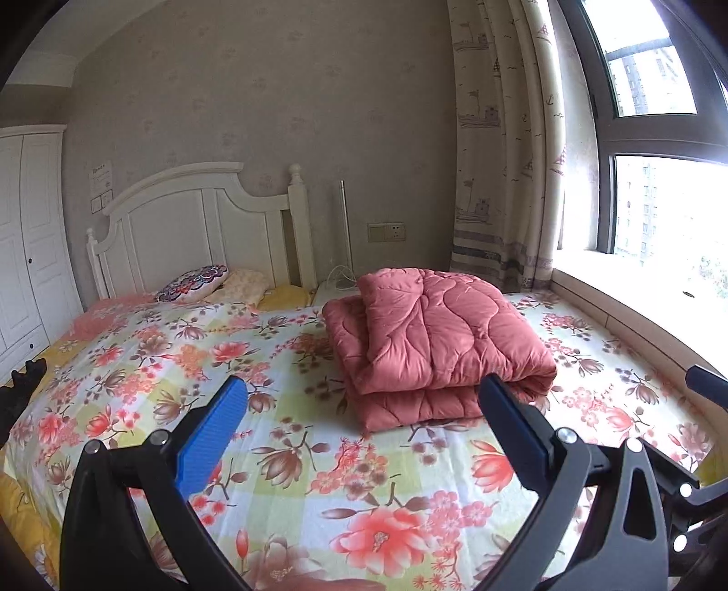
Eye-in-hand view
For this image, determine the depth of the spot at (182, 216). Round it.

Looks like 116cm.

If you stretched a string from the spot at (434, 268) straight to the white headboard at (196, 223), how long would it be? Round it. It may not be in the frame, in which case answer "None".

~119cm

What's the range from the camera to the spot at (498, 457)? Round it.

Its depth is about 24cm.

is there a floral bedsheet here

Yes.

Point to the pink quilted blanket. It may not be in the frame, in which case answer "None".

(437, 337)

